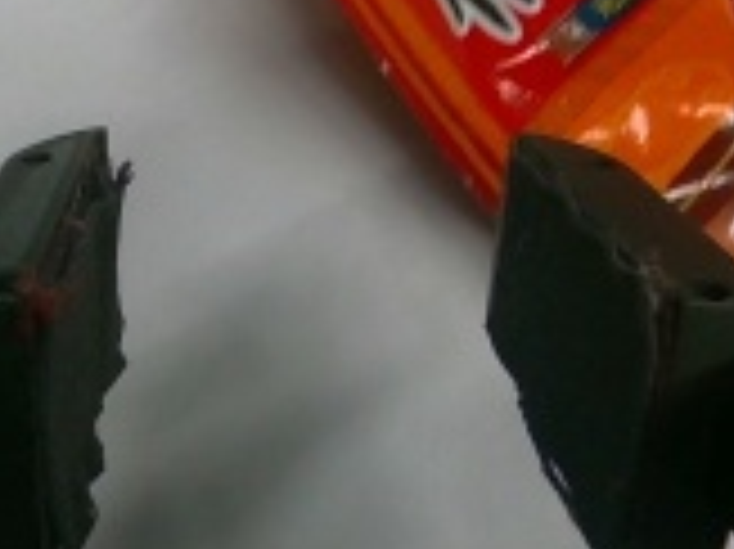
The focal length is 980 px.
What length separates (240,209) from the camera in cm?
13.8

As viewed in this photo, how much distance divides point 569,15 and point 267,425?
75mm

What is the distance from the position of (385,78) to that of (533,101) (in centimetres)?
2.3

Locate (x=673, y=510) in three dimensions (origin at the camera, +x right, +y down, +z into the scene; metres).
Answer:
(0.023, 0.018, 0.081)

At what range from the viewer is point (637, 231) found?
0.08 meters

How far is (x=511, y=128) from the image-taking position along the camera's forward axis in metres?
0.14

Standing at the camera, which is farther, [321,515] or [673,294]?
[321,515]

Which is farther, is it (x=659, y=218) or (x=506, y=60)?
(x=506, y=60)

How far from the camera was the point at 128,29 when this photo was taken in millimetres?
143

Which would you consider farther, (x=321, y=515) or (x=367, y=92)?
(x=367, y=92)

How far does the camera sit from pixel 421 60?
0.456 feet

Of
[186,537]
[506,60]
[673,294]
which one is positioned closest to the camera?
[673,294]

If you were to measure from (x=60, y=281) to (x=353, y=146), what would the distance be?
0.08 metres

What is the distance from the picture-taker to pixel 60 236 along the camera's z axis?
0.259 feet

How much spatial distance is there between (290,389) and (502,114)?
4.9 centimetres

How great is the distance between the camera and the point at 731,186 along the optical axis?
140mm

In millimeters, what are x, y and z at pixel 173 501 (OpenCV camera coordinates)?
(-24, 28, 123)

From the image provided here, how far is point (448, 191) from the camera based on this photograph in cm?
14.7

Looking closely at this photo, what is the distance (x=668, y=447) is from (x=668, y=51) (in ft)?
0.27

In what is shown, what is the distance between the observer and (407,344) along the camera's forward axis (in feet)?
0.45

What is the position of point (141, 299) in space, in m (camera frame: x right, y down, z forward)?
(-0.031, 0.003, 0.131)

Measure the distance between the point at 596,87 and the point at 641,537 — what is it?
3.06 inches

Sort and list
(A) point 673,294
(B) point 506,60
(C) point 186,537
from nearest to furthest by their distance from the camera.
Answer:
(A) point 673,294, (C) point 186,537, (B) point 506,60
